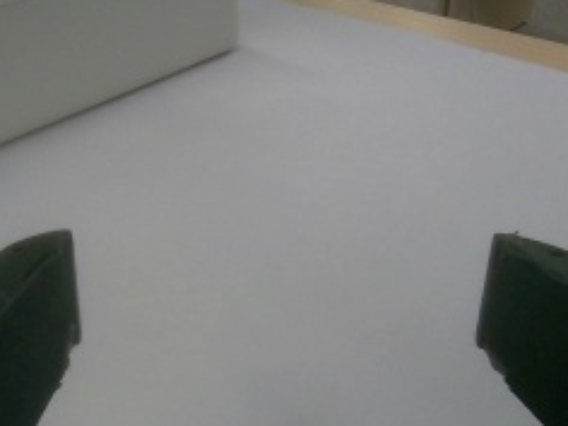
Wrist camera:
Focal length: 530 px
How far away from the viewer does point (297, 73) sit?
16.5 in
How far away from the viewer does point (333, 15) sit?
19.9 in
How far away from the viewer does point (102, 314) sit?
9.3 in
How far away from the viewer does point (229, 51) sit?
17.8 in
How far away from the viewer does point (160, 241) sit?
10.7 in
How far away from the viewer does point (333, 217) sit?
11.2 in
